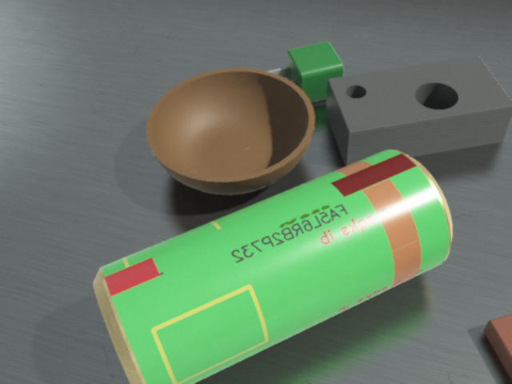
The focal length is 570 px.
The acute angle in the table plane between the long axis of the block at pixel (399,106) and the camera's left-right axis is 9 degrees.
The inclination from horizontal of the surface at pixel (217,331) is 57 degrees.
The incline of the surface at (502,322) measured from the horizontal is 1 degree.
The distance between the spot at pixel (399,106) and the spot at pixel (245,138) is 8.3 centimetres.
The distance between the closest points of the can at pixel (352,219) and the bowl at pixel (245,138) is 2.0 centimetres.
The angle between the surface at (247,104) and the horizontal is 49 degrees.
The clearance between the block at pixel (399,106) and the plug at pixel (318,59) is 1.0 centimetres.
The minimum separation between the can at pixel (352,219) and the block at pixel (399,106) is 2.7 centimetres.
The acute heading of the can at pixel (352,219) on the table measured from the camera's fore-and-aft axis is 68 degrees.
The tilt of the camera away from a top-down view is 41 degrees.
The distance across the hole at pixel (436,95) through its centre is 2.2 centimetres.
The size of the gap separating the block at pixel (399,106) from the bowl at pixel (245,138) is 1.4 centimetres.
